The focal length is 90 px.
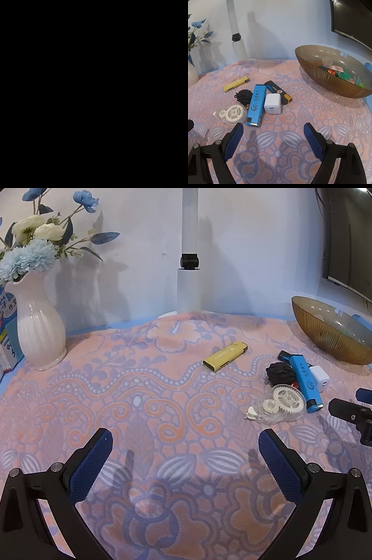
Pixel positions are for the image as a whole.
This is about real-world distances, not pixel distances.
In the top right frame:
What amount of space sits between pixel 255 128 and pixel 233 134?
0.214 feet

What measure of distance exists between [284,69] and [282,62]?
4.9 cm

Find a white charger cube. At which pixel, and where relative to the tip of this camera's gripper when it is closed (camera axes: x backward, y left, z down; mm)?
[272,103], offset (-17, 3, -29)

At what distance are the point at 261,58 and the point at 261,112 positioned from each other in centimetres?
32.1

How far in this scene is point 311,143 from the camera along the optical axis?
0.080 meters

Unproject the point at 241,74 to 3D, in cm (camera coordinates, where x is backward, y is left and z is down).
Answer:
(-24.9, 11.7, -5.8)

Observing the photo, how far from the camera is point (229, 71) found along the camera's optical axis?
0.880 ft

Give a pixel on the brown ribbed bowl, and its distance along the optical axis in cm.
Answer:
(342, 87), 12.7 cm

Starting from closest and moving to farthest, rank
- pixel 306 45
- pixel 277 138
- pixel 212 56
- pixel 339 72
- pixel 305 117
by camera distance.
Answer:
pixel 277 138, pixel 305 117, pixel 339 72, pixel 306 45, pixel 212 56

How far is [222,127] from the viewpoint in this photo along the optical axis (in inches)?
5.23

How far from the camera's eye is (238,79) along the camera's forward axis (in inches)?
9.12

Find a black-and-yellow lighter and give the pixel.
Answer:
(278, 92)

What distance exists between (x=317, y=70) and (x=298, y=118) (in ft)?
0.308

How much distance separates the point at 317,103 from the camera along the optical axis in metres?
0.170

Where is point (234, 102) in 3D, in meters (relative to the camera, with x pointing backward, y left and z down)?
(-0.181, 0.105, 0.023)

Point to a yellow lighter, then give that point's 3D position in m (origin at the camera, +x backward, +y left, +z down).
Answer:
(235, 83), at (-0.221, 0.122, -0.025)

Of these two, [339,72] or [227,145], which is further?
[339,72]

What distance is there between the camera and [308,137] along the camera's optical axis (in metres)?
0.091

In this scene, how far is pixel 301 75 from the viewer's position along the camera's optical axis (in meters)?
0.246

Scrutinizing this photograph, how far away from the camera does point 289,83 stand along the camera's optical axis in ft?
0.731

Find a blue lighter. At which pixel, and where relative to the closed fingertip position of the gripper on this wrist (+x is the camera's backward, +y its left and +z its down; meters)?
(256, 104), offset (-0.024, 0.033, -0.026)

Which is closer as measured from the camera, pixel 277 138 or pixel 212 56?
pixel 277 138
